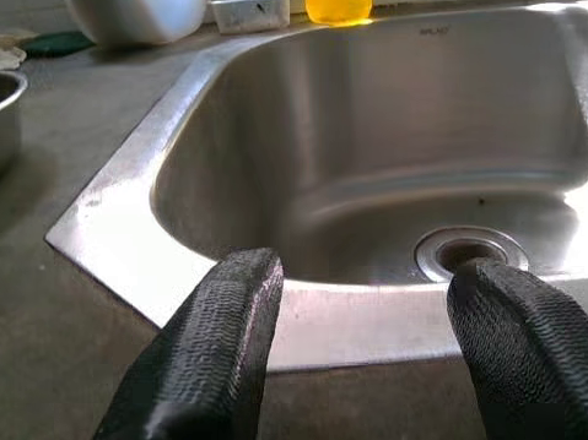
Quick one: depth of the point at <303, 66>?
~19.3 in
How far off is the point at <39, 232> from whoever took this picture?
~7.1 in
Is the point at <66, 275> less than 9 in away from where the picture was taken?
yes
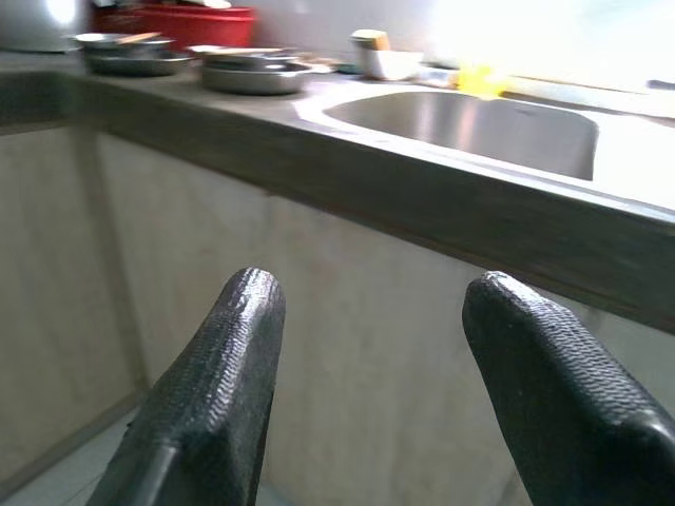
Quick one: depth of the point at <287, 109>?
~20.8 in
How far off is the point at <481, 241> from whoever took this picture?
~14.7 in
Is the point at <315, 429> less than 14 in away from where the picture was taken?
no
